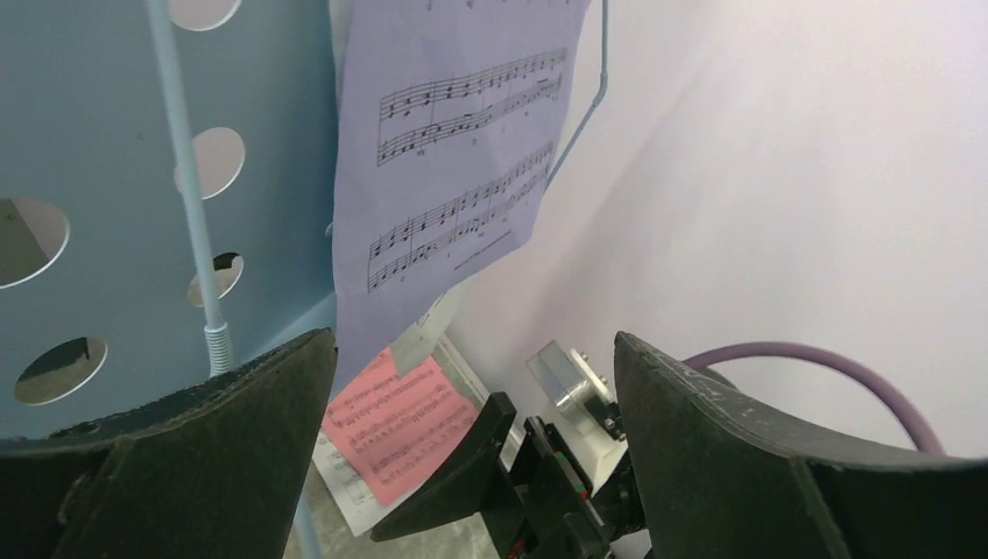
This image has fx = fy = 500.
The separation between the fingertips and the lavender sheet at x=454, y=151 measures 0.077 m.
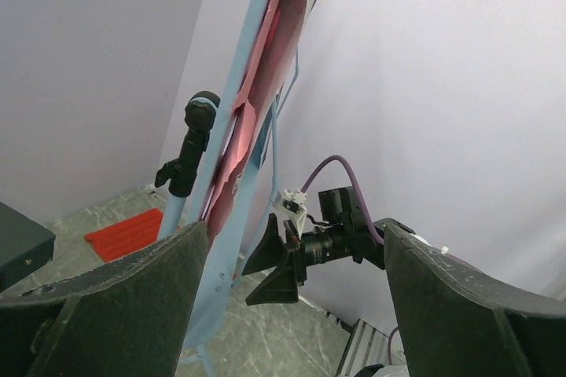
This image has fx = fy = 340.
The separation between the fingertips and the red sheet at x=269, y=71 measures 0.067 m.
